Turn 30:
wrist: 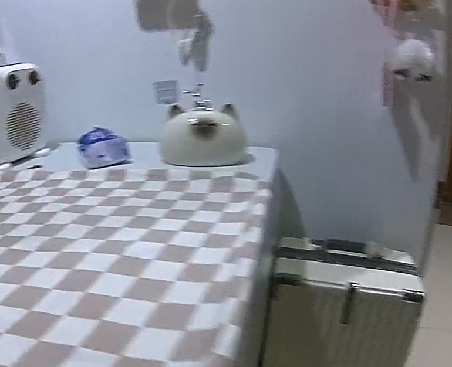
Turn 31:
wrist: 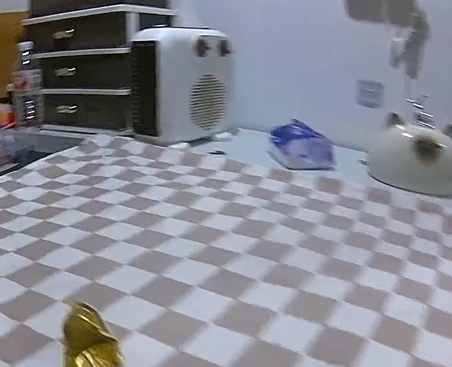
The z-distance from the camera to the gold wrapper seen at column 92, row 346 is 0.265m.
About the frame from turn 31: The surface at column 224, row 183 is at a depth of 0.645m.
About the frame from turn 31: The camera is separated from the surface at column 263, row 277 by 0.400m.
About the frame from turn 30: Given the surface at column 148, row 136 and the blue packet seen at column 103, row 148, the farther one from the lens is the surface at column 148, row 136.
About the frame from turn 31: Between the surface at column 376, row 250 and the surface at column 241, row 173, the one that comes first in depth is the surface at column 376, row 250.
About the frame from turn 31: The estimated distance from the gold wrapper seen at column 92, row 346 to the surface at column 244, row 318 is 0.128m.
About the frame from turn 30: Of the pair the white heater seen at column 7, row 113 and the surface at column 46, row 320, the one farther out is the white heater seen at column 7, row 113.
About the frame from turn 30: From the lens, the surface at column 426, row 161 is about 0.991m away.
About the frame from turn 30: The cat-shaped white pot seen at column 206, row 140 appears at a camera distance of 0.853m.
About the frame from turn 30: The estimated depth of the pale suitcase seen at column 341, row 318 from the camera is 0.888m.
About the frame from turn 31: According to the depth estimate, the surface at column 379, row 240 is 0.497m from the camera.
